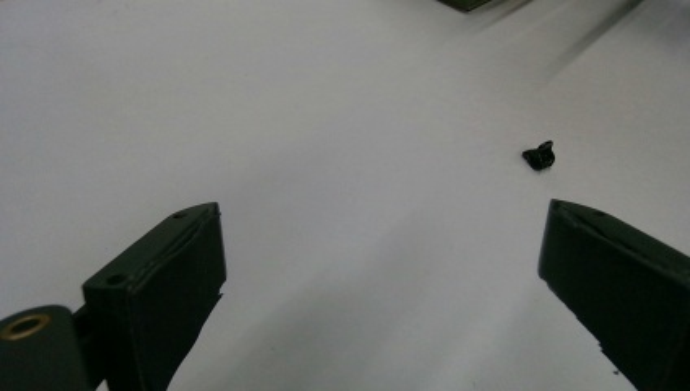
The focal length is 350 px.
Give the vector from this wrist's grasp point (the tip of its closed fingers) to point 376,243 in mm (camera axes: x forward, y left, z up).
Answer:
(44, -4, -14)

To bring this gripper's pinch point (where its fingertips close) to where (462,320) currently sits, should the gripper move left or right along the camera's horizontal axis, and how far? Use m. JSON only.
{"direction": "right", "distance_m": 0.037}

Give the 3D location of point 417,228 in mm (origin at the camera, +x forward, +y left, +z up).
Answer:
(163, -33, -15)

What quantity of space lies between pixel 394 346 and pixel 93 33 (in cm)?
28.7

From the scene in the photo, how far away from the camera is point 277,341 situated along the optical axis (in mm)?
130

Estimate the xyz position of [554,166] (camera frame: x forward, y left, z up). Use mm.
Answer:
(193, -115, 16)

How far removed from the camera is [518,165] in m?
0.192

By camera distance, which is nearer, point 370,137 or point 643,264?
point 643,264

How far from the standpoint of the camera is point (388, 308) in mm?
140

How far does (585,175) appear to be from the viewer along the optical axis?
7.49 inches

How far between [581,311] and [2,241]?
20.9 centimetres

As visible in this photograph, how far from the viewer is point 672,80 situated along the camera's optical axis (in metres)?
0.253

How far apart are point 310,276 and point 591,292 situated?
0.099 metres

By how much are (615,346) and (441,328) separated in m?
0.072

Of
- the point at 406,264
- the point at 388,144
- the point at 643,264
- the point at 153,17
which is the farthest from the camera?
the point at 153,17

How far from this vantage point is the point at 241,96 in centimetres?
21.4

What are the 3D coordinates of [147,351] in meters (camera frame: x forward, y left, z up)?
(0.063, 0.036, -0.028)

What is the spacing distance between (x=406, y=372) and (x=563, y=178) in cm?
13.5

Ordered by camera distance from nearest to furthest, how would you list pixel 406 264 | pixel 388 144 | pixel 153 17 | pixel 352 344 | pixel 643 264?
pixel 643 264 → pixel 352 344 → pixel 406 264 → pixel 388 144 → pixel 153 17

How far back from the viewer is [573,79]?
0.813 feet

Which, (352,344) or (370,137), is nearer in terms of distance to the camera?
(352,344)

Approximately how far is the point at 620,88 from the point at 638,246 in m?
0.240

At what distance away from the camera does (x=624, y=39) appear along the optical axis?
0.286 metres

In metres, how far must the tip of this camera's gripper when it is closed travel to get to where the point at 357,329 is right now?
0.048

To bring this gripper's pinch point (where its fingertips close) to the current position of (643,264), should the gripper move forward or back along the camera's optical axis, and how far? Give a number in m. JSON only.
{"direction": "back", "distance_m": 0.052}

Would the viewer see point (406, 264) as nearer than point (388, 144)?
Yes

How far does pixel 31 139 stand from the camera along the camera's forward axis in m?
0.185
